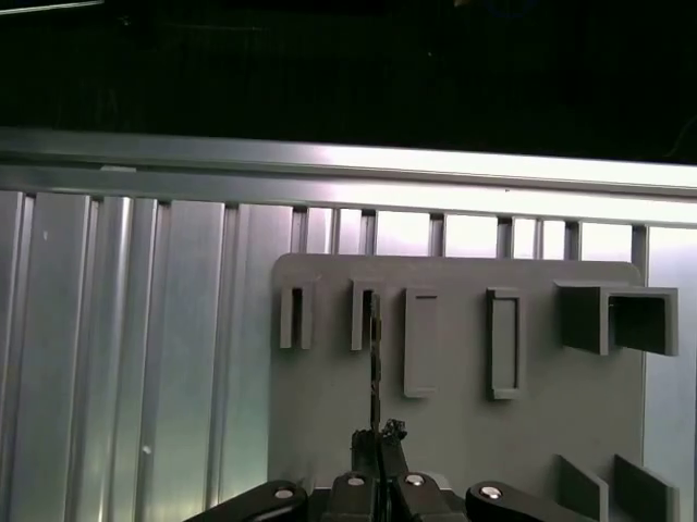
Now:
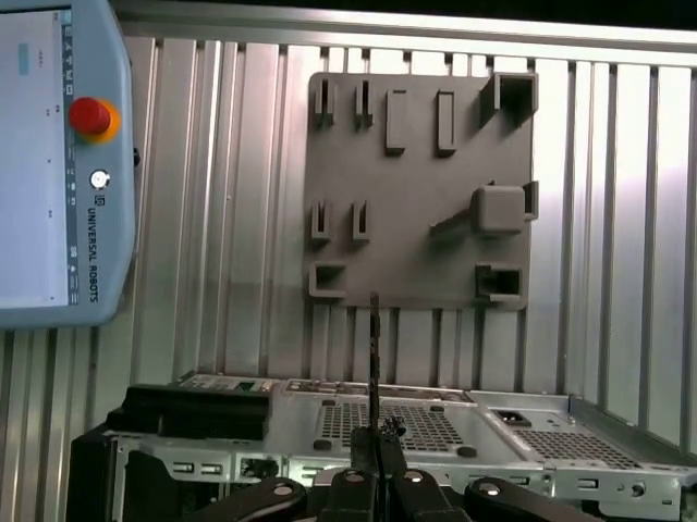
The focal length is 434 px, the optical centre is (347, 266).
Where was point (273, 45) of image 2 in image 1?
[217, 203]
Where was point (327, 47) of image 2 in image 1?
[304, 206]
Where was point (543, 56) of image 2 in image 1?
[661, 220]
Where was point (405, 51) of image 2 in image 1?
[434, 213]
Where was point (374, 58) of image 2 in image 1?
[381, 223]
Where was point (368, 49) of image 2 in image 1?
[373, 210]
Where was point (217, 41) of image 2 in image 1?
[124, 198]
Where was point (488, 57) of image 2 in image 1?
[569, 221]
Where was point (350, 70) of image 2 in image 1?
[342, 245]
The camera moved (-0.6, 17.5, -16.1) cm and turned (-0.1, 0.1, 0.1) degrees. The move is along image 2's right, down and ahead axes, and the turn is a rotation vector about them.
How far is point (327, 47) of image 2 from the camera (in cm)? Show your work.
Match in image 1: (304, 206)
Lens distortion: small
With the camera's turn undone = (304, 206) rotated by (0.1, -0.1, -0.1) degrees = (303, 205)
Disparity in y = 205 − 47 = 158 px
Pixels from centre = 205 − 266 = -61 px
Depth = (focal length × move down − pixels from centre × move ahead) / disparity = (434 × 17.5 − (-61) × (-16.1)) / 158 = (7595 − 982.1) / 158 = 6612.9 / 158 = 41.9 cm
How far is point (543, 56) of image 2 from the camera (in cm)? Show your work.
Match in image 1: (661, 220)
Lens distortion: small
With the camera's turn undone = (661, 220) rotated by (0.1, -0.1, -0.1) degrees = (660, 219)
Disparity in y = 219 − 56 = 163 px
Pixels from centre = 219 − 266 = -47 px
Depth = (focal length × move down − pixels from centre × move ahead) / disparity = (434 × 17.5 − (-47) × (-16.1)) / 163 = (7595 − 756.7) / 163 = 6838.3 / 163 = 42.0 cm
